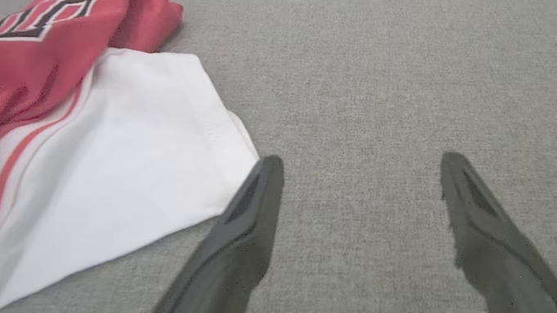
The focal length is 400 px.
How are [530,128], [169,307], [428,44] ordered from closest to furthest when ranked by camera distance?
[169,307] < [530,128] < [428,44]

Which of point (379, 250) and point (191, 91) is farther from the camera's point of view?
point (191, 91)

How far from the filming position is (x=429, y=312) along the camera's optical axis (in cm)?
13.5

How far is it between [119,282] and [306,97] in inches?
4.67

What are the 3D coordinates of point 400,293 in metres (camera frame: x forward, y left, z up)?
(0.141, -0.043, -0.049)

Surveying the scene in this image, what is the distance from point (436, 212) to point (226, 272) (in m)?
0.11

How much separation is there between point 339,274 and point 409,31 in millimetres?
174

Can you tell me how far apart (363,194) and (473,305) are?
60mm

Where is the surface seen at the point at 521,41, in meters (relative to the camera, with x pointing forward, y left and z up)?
(0.228, -0.154, 0.074)

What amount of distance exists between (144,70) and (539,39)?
0.780 feet

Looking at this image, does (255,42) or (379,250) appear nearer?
(379,250)

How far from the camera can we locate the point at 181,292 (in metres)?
0.07

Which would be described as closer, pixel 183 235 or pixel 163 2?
pixel 183 235

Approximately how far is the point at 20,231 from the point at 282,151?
0.11m

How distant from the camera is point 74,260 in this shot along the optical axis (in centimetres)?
17.2

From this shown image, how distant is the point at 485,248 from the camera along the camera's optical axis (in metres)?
0.07

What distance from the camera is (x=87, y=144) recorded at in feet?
0.70

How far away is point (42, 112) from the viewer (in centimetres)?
22.2

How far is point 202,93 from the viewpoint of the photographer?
0.21m

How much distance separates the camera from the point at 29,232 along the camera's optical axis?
18.3 cm

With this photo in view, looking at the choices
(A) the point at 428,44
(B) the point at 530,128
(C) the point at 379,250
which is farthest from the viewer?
(A) the point at 428,44

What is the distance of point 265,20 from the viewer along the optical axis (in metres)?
0.28

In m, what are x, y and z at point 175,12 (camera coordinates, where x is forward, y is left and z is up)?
(0.278, 0.067, 0.096)
